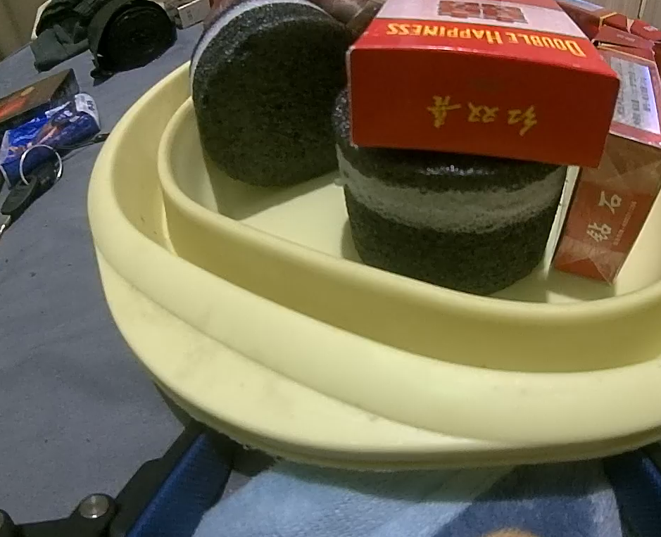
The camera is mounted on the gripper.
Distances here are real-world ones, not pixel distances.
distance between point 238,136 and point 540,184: 3.4 inches
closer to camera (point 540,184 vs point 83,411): point 540,184
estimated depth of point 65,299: 5.6 inches
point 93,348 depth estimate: 5.0 inches
